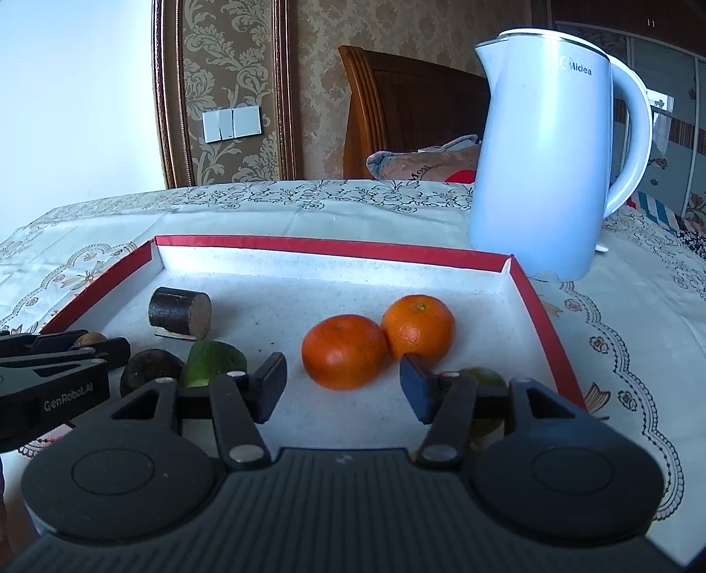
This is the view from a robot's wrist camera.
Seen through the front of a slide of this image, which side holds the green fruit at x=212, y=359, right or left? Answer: Left
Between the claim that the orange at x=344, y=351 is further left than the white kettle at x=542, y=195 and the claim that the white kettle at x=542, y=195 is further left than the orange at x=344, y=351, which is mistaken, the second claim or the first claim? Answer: The second claim
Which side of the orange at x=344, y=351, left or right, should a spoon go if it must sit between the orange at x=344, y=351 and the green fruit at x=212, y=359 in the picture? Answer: Left
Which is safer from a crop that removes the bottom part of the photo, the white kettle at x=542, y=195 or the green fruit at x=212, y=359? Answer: The white kettle
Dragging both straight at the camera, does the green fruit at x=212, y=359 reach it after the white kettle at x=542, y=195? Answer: No
